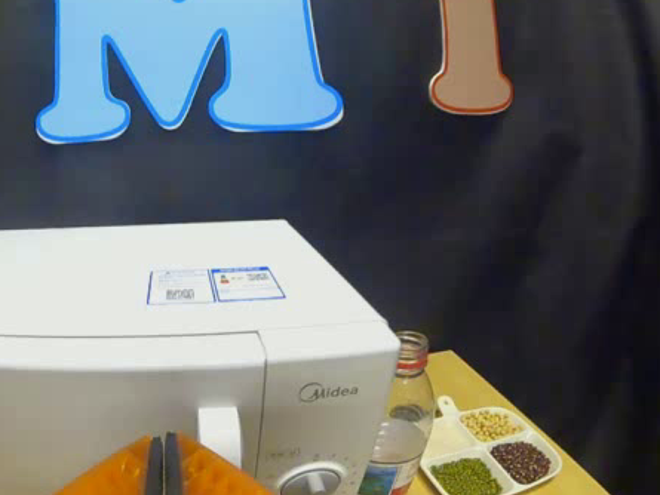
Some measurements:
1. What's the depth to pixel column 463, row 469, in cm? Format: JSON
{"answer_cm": 42.6}
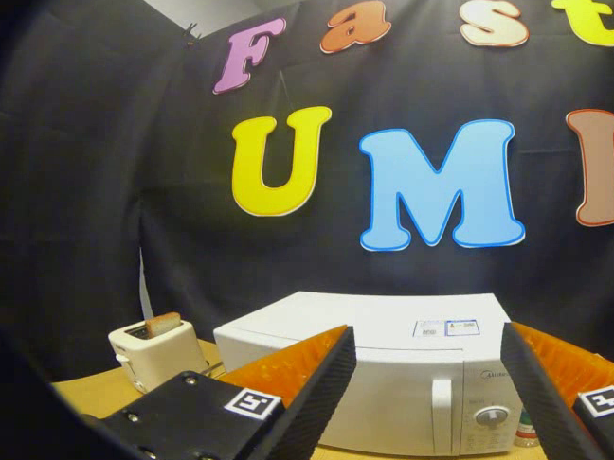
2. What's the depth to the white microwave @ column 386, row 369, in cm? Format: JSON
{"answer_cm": 29.3}
